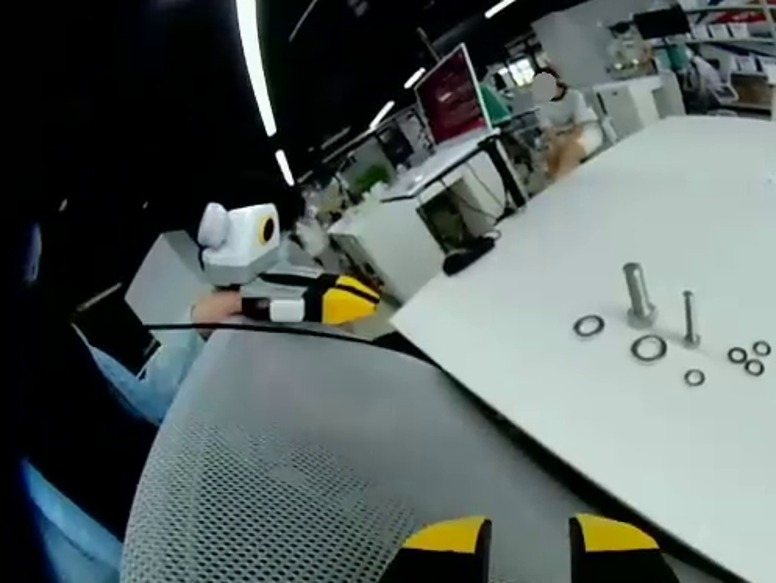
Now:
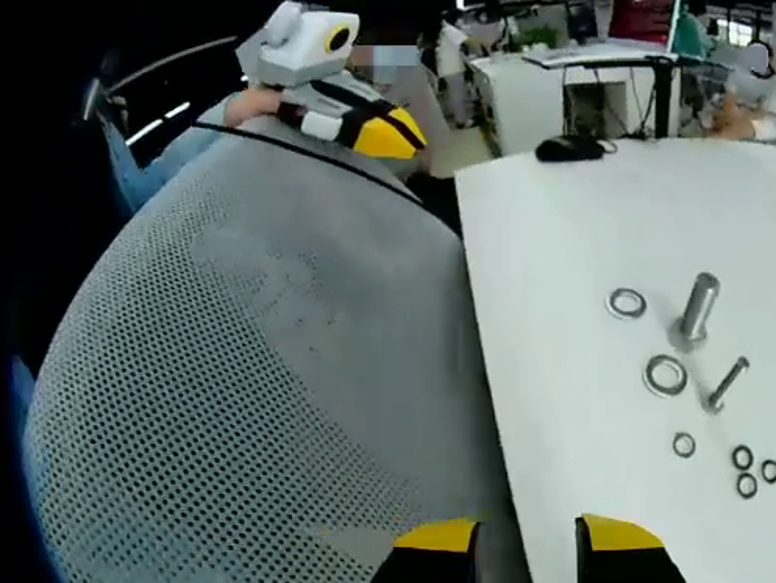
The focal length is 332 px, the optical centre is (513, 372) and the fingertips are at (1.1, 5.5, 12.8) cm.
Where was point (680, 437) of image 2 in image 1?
[688, 375]
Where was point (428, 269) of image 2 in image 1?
[428, 393]
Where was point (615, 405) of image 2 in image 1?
[630, 389]
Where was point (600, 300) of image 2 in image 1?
[568, 337]
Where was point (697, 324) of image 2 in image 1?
[643, 304]
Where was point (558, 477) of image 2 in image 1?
[623, 459]
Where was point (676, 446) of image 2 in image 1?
[689, 381]
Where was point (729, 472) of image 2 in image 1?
[736, 368]
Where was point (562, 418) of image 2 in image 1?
[601, 422]
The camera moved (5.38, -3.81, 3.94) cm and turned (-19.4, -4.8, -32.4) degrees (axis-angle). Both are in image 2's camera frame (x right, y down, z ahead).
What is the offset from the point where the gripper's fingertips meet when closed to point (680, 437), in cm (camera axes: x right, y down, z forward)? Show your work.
Match in image 1: (688, 375)
Lens distortion: too large to triangulate
Estimated depth ~ 20.9 cm
Right of the camera ~ 11.7 cm
Down from the camera ~ 4.6 cm
From the fingertips = (right, down, depth) - fingertips = (11.7, 4.6, 20.9) - (1.1, 5.5, 12.8) = (10.6, -0.9, 8.1) cm
Between the fingers? no
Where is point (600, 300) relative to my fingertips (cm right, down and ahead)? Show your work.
Match in image 1: (568, 337)
Lens distortion: small
Without the rotation = (568, 337) rotated by (19.4, 4.8, 32.4) degrees = (646, 268)
Disparity in x = 646 - 600 = 46 px
Pixels from centre = 646 - 513 = 133 px
Depth = (focal length * move right - pixels from centre * move ahead) / disparity = (332 * 5.38 - 133 * 3.94) / 46 = (1786.16 - 524.02) / 46 = 1262.14 / 46 = 27.4 cm
Right of the camera ~ 7.4 cm
Down from the camera ~ -6.2 cm
From the fingertips = (right, down, depth) - fingertips = (7.4, -6.2, 27.4) - (1.1, 5.5, 12.8) = (6.3, -11.7, 14.6) cm
Between the fingers? no
